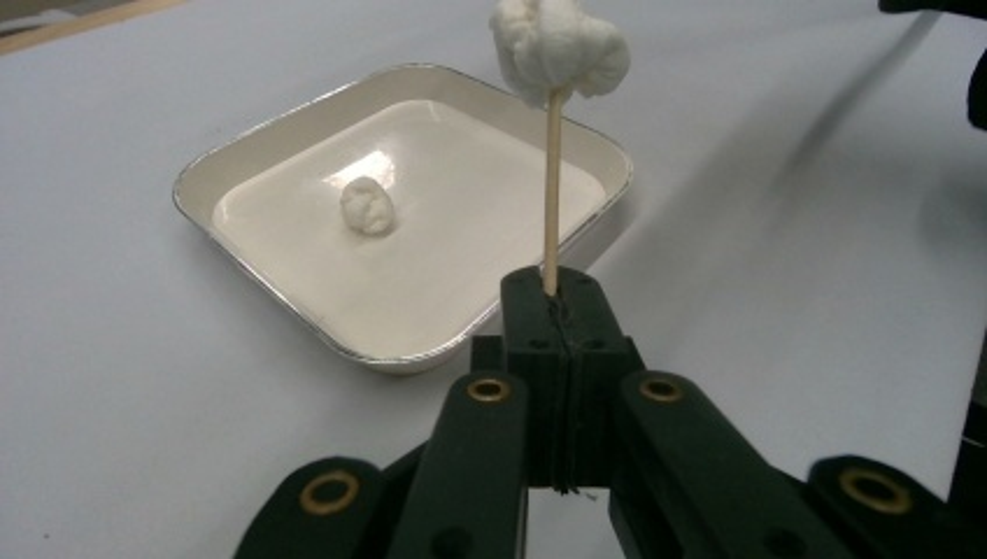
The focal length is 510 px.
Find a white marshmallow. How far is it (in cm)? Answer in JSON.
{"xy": [559, 47], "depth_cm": 11.3}
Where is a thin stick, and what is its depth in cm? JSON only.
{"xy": [557, 96], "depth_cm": 12.6}
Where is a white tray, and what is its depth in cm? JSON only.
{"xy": [392, 294], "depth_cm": 18.8}
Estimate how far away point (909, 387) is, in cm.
16.5
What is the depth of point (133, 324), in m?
0.18
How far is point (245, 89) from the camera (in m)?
0.29
